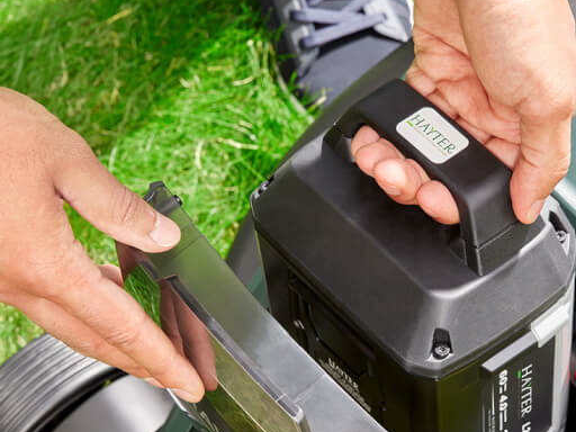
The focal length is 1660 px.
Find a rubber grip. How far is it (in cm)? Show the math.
Position in the image: (452, 171)
Edges: (371, 92), (520, 243)
Span in the image = sqrt((520 - 371)^2 + (243 - 92)^2) = 212 px
Real span ≈ 10.1 cm
Distance from the camera = focal length * real span / span in the image = 1660 * 10.1 / 212 = 79.1 cm
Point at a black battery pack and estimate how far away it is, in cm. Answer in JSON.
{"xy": [428, 296], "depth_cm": 78.1}
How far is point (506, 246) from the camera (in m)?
0.796
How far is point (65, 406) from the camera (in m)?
1.072
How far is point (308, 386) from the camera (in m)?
0.748
